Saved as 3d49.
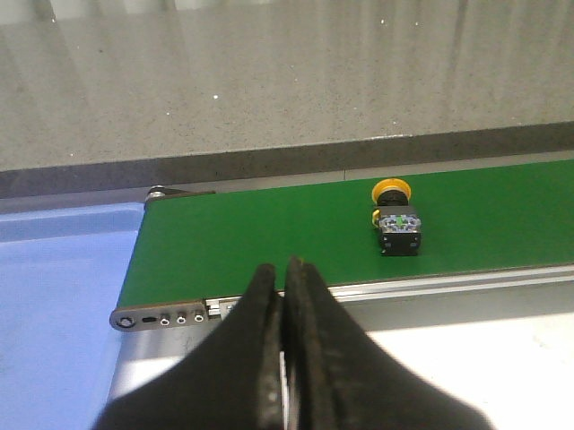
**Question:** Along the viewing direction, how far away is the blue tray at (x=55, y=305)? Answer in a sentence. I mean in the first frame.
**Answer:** The blue tray at (x=55, y=305) has a depth from the camera of 45.9 centimeters.

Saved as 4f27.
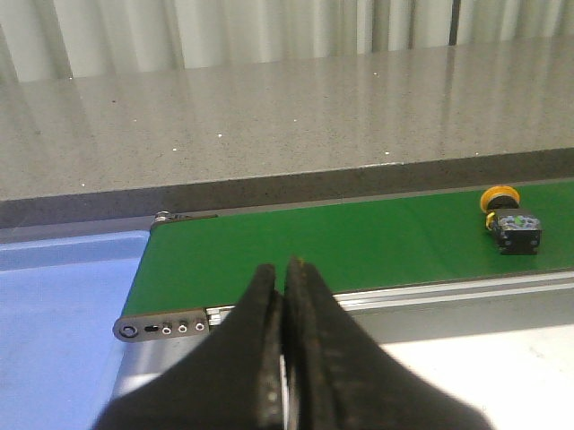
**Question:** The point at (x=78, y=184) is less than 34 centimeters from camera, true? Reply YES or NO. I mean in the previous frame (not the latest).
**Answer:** NO

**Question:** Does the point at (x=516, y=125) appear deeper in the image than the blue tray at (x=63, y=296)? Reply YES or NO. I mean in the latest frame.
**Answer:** YES

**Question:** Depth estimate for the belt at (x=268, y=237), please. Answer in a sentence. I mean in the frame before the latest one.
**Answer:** Along the camera's viewing axis, the belt at (x=268, y=237) is 42.4 centimeters out.

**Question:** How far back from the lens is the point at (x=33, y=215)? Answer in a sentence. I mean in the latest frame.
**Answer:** The camera is separated from the point at (x=33, y=215) by 54.7 centimeters.

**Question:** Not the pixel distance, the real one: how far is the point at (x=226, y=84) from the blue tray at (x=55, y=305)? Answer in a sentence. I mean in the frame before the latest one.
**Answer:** Measured point to point, the point at (x=226, y=84) and the blue tray at (x=55, y=305) are 38.0 centimeters apart.

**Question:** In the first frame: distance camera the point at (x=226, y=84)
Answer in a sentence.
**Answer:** The depth of the point at (x=226, y=84) is 66.7 centimeters.

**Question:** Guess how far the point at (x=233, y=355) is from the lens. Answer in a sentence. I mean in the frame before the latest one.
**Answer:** From where the picture was taken, the point at (x=233, y=355) is about 7.4 centimeters away.

